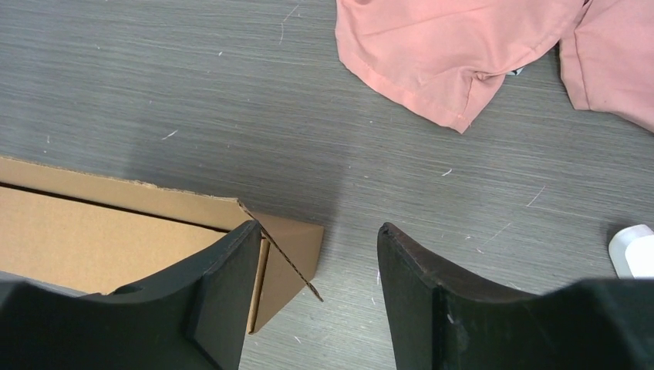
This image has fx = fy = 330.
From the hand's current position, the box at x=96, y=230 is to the left.
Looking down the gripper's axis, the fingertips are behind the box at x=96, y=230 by 4 cm.
